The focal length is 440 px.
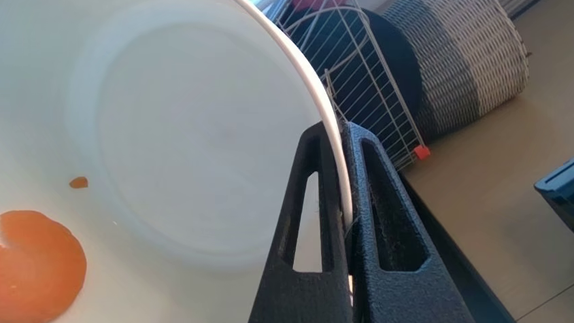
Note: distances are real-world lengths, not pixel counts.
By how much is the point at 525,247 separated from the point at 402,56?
0.425 meters

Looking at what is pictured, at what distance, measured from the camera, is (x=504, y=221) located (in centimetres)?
80.5

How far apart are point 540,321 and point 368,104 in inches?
19.29

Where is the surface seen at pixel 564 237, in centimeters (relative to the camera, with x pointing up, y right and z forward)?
(-12.8, 46.7, 71.9)

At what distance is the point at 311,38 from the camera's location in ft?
2.916

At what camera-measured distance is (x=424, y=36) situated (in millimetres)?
878

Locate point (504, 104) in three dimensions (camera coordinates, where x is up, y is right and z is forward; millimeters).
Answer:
(132, 502, 983)

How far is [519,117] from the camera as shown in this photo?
36.55 inches

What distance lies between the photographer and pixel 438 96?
0.905 metres

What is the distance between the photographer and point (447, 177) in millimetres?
946

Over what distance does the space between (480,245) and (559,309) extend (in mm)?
172

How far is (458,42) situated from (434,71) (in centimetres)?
7.9

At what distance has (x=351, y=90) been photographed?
89.1 cm

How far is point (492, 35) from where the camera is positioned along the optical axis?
892mm

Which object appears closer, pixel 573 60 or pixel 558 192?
pixel 558 192

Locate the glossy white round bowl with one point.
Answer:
[138, 128]

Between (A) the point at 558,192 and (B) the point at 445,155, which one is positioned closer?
(A) the point at 558,192

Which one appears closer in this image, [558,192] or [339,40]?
[558,192]

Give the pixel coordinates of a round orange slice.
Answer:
(20, 270)
